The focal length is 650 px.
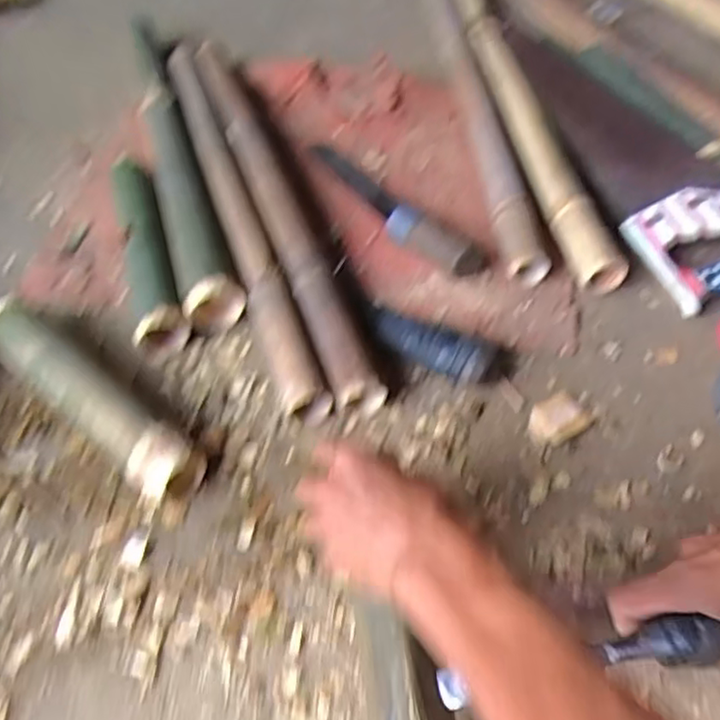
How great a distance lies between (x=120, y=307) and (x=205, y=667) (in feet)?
1.240

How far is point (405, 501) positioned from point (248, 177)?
50.1 cm

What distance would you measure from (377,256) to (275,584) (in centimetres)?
34.3

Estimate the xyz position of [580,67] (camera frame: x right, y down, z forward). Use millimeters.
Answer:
(261, -347, 791)

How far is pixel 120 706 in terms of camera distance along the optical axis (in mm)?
429

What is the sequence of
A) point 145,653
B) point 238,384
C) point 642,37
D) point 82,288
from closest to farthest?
point 145,653, point 238,384, point 82,288, point 642,37

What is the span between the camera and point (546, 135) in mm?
704

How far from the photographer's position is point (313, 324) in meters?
0.584

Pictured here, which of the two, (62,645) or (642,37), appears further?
(642,37)

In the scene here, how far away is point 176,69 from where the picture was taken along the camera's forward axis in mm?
890

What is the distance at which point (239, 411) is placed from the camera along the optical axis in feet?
1.899

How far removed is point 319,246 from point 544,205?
0.233 m

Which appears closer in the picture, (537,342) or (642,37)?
(537,342)

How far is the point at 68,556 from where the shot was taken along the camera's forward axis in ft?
1.621

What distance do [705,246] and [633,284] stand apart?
0.276ft

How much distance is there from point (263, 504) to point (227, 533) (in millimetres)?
36

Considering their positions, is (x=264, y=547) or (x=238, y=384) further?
(x=238, y=384)

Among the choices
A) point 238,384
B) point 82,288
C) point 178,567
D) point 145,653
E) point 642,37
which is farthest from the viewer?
point 642,37

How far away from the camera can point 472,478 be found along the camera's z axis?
526 mm

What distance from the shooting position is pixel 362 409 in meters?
0.561

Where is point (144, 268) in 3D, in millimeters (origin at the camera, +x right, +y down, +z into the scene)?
(-213, -90, 637)

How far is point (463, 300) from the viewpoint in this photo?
0.632 meters

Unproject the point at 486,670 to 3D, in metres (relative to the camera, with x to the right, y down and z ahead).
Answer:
(0.047, 0.115, 0.236)
